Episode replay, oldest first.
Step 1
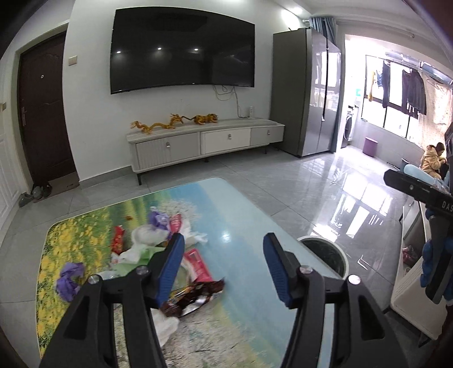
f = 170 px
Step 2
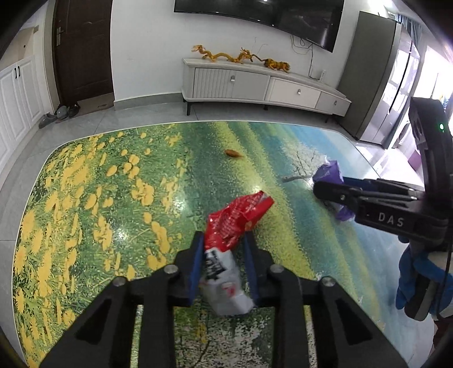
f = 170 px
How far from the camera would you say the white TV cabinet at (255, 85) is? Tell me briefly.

Estimated at 1.13 metres.

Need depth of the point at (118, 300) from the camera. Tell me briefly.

About 0.05 metres from the camera.

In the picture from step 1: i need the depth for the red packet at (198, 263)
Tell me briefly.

0.27 metres, roughly.

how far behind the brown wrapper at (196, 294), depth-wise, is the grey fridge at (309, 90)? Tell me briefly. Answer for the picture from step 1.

1.38 metres, approximately.

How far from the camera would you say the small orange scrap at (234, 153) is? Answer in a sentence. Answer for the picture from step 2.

It's about 0.20 metres away.

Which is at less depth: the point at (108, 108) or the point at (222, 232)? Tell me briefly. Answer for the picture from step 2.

The point at (222, 232), I think.

